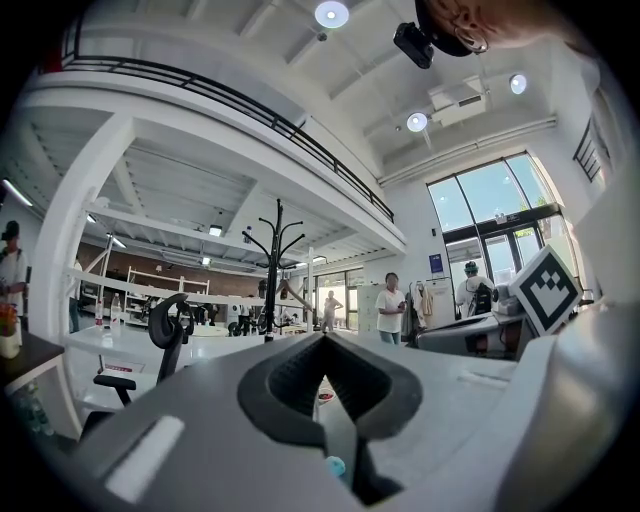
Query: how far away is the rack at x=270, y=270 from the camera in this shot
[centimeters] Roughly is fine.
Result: I'd say 80 cm.
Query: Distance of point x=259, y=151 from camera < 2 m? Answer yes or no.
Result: Yes.
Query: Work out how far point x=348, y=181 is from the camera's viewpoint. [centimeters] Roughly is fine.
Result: Estimated at 286 cm.
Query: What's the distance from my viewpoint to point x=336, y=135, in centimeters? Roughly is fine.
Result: It's 298 cm away.
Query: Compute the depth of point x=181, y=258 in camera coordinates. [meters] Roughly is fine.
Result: Somewhere near 3.52 m.
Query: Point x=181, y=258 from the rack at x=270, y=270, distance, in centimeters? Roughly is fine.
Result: Estimated: 472 cm.
